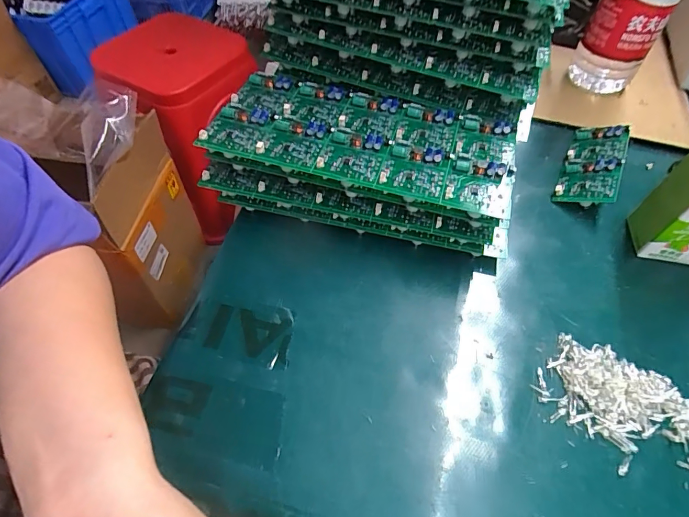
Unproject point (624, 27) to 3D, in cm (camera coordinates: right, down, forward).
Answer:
(26.0, -21.4, 37.7)

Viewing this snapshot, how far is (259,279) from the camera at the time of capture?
303 millimetres

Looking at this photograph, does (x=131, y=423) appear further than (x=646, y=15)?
No

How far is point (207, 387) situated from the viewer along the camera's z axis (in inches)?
10.09

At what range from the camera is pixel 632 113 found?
41.3 centimetres

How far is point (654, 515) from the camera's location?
22.5 centimetres

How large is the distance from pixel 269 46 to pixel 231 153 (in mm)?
131

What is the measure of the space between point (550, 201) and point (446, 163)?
0.121 m

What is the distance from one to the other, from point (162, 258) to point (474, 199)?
2.675ft

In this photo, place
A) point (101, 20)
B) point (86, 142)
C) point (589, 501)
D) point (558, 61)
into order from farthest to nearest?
point (101, 20), point (86, 142), point (558, 61), point (589, 501)

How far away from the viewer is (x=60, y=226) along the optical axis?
273 mm

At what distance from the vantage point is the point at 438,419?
248 mm

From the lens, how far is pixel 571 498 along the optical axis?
229 millimetres

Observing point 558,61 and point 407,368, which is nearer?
point 407,368

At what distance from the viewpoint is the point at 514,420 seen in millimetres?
250

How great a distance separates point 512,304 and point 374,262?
105 millimetres

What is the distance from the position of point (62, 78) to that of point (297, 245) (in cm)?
146.4

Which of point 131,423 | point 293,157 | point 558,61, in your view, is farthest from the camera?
point 558,61

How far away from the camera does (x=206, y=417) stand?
0.248 meters

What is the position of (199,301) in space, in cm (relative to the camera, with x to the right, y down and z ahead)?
(-10.2, 3.0, 28.5)

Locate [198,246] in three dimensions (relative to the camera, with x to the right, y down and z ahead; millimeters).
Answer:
(-411, -35, 1140)

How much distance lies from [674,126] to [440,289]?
321 millimetres

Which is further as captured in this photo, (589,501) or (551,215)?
(551,215)
